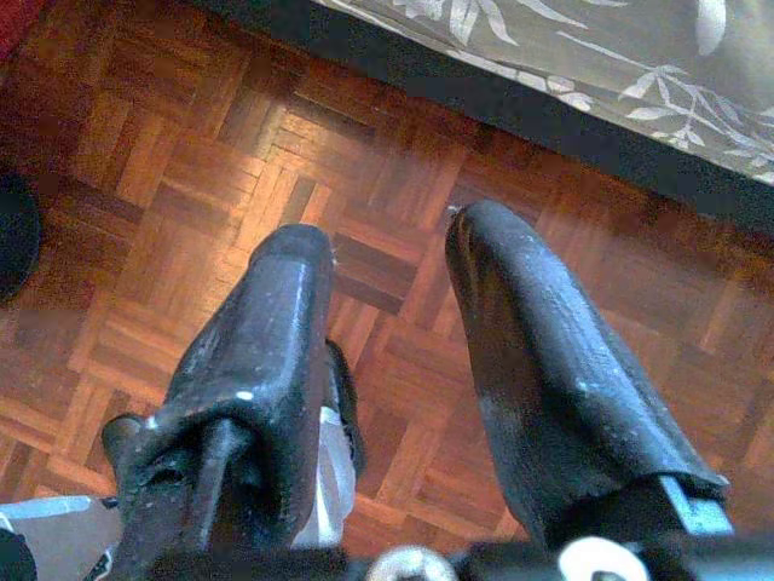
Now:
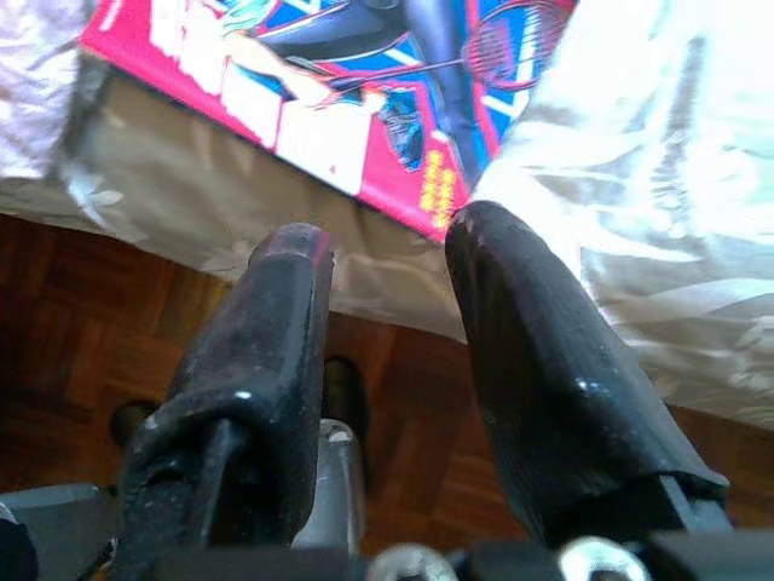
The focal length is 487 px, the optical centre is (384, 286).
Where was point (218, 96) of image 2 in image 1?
out of view
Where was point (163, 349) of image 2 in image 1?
[225, 152]
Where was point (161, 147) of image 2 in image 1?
out of view
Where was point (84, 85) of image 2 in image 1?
out of view
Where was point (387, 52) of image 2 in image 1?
out of view
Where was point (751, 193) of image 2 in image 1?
out of view
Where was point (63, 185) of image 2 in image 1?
out of view
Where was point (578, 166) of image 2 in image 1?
out of view
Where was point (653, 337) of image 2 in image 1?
out of view
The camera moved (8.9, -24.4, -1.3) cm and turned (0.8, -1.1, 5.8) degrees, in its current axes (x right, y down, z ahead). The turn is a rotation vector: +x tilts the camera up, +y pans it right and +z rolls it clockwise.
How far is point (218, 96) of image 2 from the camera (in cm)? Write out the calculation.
Same point in image 1: out of view, so can't triangulate
Depth by eye: about 23.9 cm
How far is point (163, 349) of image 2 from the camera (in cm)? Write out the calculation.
Same point in image 1: (225, 152)
Lens distortion: small
With the camera's turn undone = (225, 152) rotated by (-0.8, 1.1, -5.8) degrees = (224, 176)
Disparity in y = 176 - 349 = -173 px
Pixels from centre = 176 - 286 = -110 px
Depth = (focal length * move down - pixels from centre * move ahead) / disparity = (487 * (-24.4) - (-110) * (-1.3)) / (-173) = (-11882.8 - 143) / (-173) = -12025.8 / (-173) = 69.5 cm
